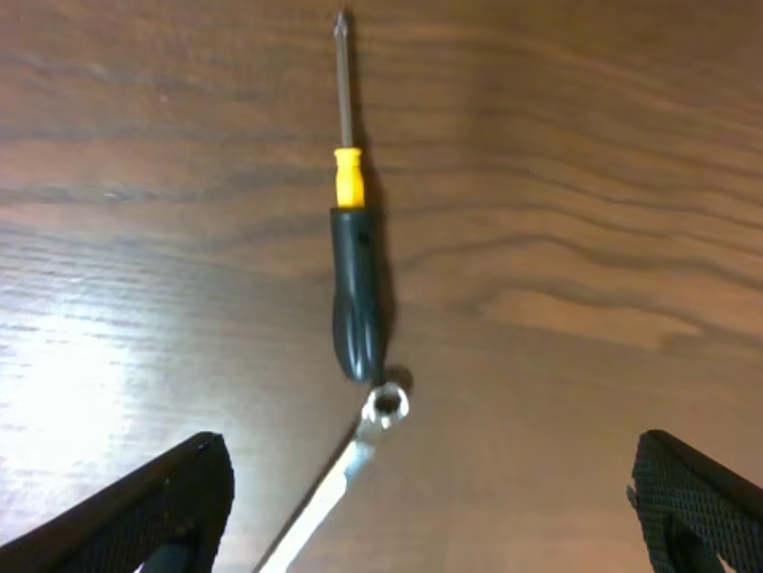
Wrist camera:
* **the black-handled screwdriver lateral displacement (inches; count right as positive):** -1.1
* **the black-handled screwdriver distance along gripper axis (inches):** 4.6
